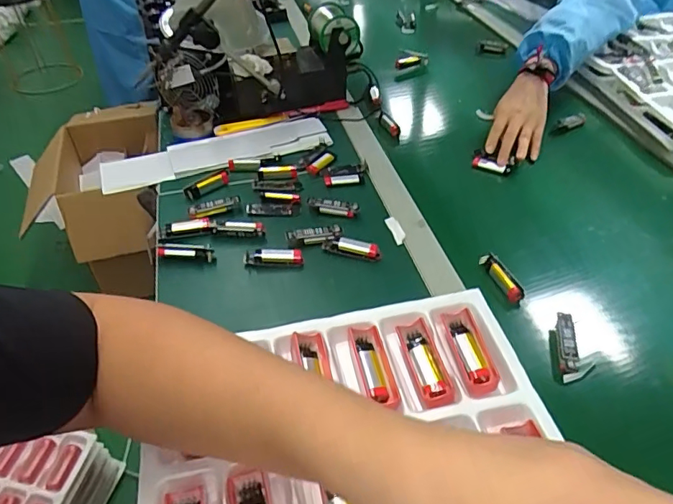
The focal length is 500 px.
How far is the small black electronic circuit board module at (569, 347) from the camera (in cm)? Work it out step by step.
Endpoints: (564, 312), (570, 373)
True size ≈ 6.0 cm
Size in pixels = √((570 - 564)² + (373 - 312)²) = 61 px
Depth = focal length · true size / size in pixels = 500 · 6.0 / 61 = 49.2 cm
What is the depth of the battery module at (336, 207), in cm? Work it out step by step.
Endpoints: (307, 204), (359, 211)
True size ≈ 6.8 cm
Size in pixels = √((359 - 307)² + (211 - 204)²) = 52 px
Depth = focal length · true size / size in pixels = 500 · 6.8 / 52 = 65.4 cm
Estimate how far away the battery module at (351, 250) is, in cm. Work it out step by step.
Endpoints: (322, 244), (381, 257)
True size ≈ 7.2 cm
Size in pixels = √((381 - 322)² + (257 - 244)²) = 60 px
Depth = focal length · true size / size in pixels = 500 · 7.2 / 60 = 60.0 cm
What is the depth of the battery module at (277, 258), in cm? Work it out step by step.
Endpoints: (244, 257), (303, 257)
True size ≈ 6.9 cm
Size in pixels = 303 - 244 = 59 px
Depth = focal length · true size / size in pixels = 500 · 6.9 / 59 = 58.5 cm
